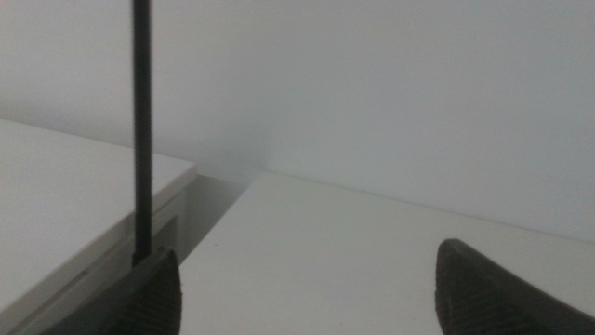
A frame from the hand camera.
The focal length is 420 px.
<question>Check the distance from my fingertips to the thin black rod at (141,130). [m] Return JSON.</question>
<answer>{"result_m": 0.390}</answer>
